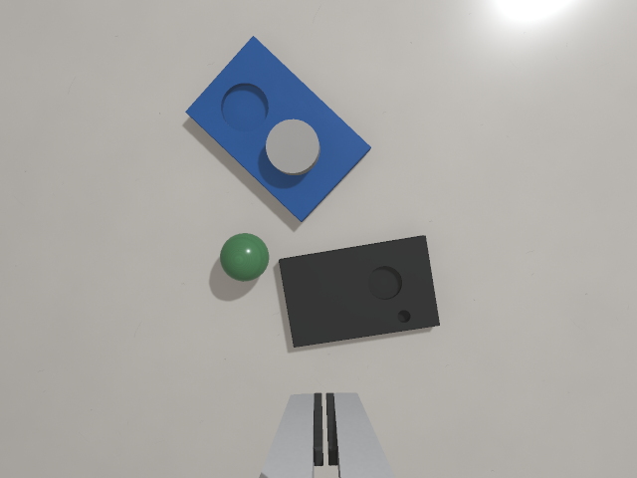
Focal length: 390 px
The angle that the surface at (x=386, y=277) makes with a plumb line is 90°.
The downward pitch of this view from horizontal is 86°.
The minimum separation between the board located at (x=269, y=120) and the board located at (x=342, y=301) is 2 cm.
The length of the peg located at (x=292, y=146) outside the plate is 1 cm.
